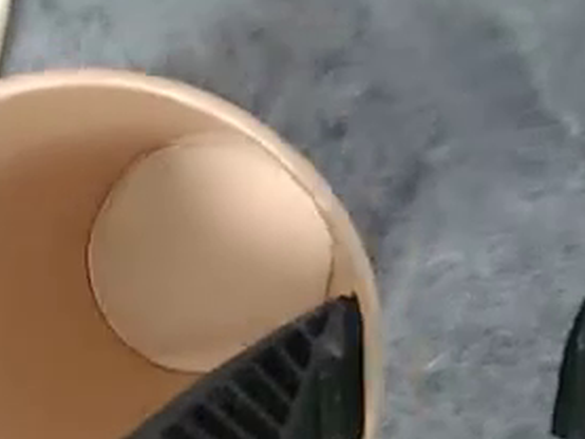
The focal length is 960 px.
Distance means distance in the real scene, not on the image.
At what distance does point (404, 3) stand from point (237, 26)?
0.036 m

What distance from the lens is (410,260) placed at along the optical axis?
210 millimetres

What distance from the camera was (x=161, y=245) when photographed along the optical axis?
0.215 meters

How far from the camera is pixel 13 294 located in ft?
0.615

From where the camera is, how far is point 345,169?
20.9cm

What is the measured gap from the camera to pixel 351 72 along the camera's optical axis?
0.675 feet

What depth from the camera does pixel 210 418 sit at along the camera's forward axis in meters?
0.108

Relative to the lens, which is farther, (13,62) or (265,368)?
(13,62)

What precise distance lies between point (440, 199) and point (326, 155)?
0.027m

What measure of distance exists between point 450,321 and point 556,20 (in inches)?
2.75

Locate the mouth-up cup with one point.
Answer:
(60, 304)

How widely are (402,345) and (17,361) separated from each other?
7.9cm

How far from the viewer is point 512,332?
0.210 metres

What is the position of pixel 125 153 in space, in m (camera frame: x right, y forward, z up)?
(-0.034, 0.204, 0.014)

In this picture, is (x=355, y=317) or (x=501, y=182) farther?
(x=501, y=182)

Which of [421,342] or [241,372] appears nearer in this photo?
[241,372]

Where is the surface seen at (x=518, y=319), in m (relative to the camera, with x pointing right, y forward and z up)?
(0.050, 0.210, -0.022)

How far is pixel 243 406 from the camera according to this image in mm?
110
